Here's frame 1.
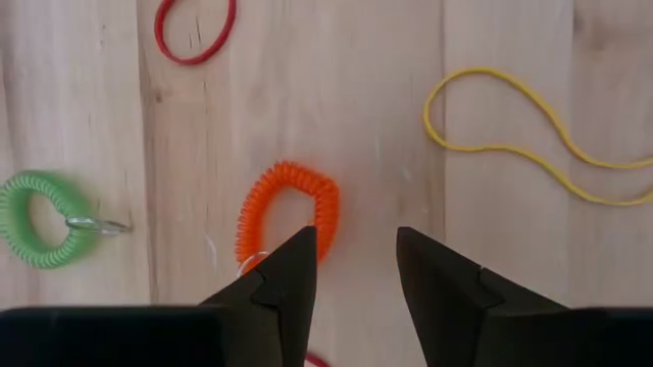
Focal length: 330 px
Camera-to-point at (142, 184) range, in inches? Approximately 6.1 inches.
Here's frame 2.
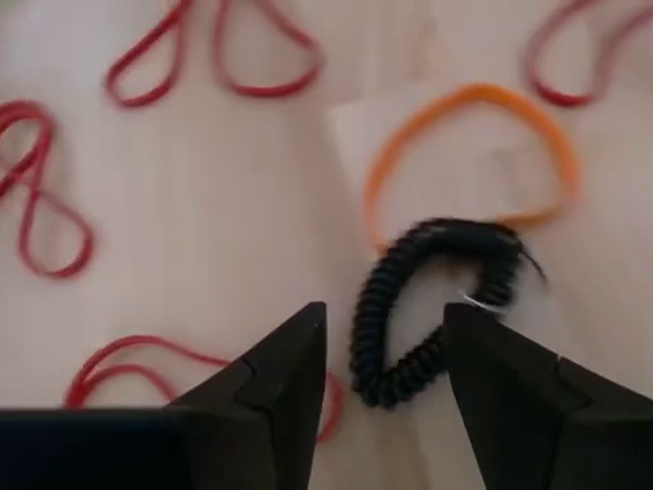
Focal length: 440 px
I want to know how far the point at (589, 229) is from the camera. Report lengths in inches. Approximately 4.8 inches.
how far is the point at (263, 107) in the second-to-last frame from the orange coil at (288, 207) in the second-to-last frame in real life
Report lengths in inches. Approximately 1.8 inches.
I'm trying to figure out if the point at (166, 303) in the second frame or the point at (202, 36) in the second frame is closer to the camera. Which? The point at (166, 303) in the second frame.
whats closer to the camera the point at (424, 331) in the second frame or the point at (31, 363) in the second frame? The point at (424, 331) in the second frame.
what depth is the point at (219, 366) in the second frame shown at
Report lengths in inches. Approximately 5.1 inches.
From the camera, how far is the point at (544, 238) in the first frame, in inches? Approximately 5.0 inches.
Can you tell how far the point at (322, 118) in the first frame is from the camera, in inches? Approximately 5.5 inches.
